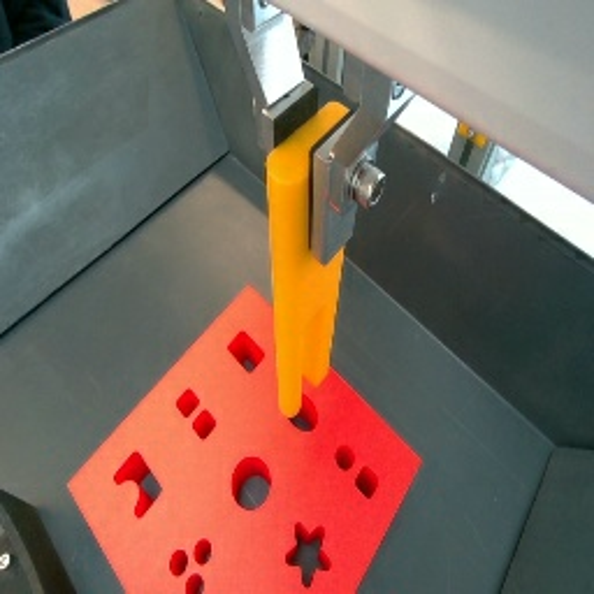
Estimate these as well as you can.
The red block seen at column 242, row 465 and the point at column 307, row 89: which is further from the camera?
The red block seen at column 242, row 465.
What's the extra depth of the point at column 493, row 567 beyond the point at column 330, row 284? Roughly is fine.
Around 6 inches.
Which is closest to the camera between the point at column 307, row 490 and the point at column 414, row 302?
The point at column 307, row 490.
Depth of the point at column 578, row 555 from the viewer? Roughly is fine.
Around 12 inches.
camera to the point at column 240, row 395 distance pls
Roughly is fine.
Around 14 inches.
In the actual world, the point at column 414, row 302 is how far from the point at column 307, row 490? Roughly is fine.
Around 9 inches.
